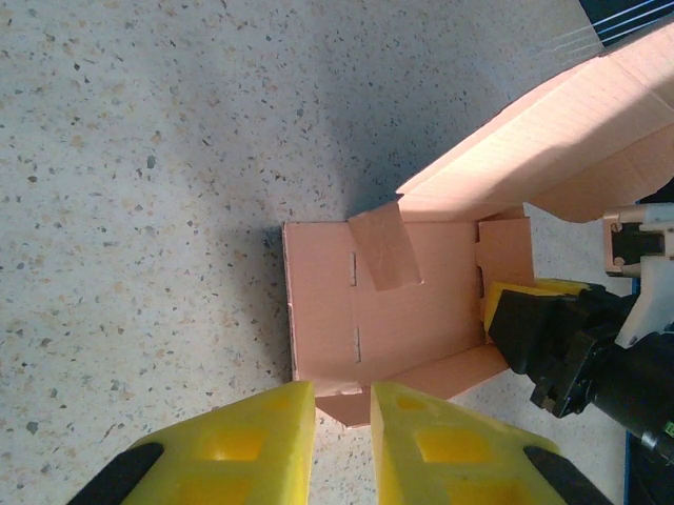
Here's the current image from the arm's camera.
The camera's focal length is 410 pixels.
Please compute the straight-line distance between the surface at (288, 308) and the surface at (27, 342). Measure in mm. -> 108 millimeters
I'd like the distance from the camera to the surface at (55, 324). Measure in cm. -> 14.5 centimeters
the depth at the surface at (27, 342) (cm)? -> 14.0 centimeters
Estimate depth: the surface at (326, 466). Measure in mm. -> 224 millimeters
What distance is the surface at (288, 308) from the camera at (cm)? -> 21.1 centimeters
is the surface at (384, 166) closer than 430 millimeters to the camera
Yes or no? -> yes
